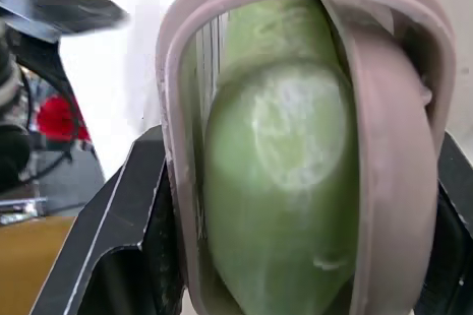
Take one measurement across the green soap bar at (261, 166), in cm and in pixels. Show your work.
Actual span ≈ 2.2 cm
Edge pixels: (204, 166), (357, 166)
Span in pixels = 357 - 204 = 153 px
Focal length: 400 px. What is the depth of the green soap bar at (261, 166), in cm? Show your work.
Depth = focal length · actual span / span in pixels = 400 · 2.2 / 153 = 5.8 cm
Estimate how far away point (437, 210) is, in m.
0.07
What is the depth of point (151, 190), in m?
0.06
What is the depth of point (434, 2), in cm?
6.0
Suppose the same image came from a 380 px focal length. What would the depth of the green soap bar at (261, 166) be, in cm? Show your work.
Depth = focal length · actual span / span in pixels = 380 · 2.2 / 153 = 5.5 cm
